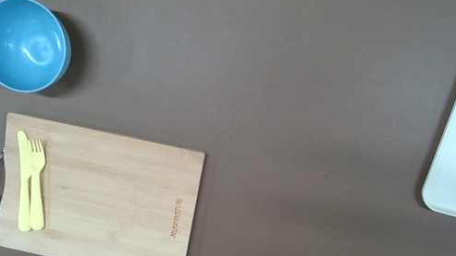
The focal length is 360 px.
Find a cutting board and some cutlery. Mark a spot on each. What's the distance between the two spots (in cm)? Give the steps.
Cutting board: at (119, 193), depth ≈ 59.0 cm
Cutlery: at (37, 153), depth ≈ 58.1 cm
Offset in the image plane ≈ 14.7 cm
Depth offset = 59.0 - 58.1 = 0.9 cm
Total distance = sqrt(offset in the image plane^2 + depth offset^2) = sqrt(14.7^2 + 0.9^2) = 14.7 cm
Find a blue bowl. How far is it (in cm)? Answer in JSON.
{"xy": [23, 41], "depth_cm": 54.8}
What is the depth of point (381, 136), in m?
0.570
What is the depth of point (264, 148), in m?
0.580
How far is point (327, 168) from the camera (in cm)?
58.2
